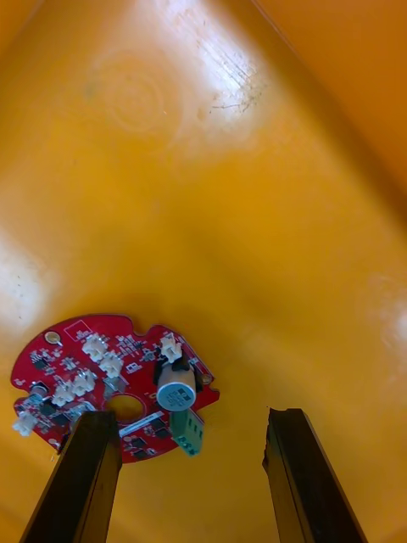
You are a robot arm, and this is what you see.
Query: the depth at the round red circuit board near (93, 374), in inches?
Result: 5.8
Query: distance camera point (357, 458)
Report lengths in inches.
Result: 6.7
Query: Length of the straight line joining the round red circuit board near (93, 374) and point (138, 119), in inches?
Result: 4.3
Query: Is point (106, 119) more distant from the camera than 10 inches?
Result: No.
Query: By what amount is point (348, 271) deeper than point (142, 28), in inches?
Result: 0.9
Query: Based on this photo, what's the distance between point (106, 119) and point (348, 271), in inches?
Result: 4.6
